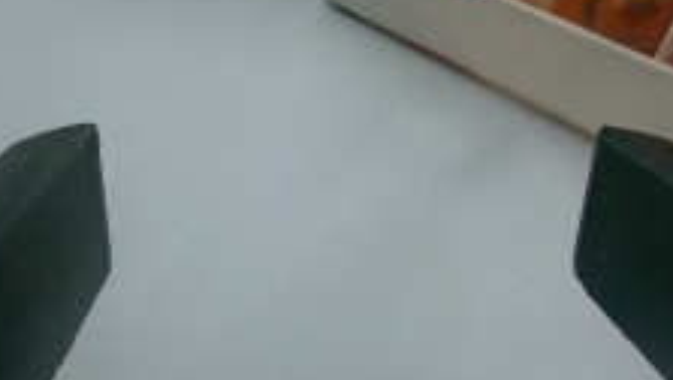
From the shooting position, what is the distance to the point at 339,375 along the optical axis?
208mm

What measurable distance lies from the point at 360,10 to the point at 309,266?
17.7cm

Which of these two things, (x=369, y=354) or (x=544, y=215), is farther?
(x=544, y=215)

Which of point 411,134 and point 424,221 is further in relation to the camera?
point 411,134

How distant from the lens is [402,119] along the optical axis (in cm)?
31.1

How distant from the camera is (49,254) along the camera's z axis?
80 mm

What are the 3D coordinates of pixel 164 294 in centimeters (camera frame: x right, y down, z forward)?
(-5.9, 3.6, 22.0)

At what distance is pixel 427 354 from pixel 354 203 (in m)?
0.072

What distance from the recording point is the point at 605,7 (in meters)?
0.336

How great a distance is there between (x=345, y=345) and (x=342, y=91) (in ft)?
0.473

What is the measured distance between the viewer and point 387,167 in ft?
0.934

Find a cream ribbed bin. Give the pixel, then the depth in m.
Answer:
[571,61], 0.294 m

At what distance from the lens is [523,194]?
28.4cm

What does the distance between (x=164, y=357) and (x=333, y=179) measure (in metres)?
0.106

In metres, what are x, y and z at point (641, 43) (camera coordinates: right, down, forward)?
(0.159, -0.077, 0.351)

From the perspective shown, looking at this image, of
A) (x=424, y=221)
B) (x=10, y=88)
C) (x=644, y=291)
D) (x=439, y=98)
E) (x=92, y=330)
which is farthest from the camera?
(x=439, y=98)

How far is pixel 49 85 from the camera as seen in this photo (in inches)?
11.64

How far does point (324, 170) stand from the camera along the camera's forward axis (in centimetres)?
27.8
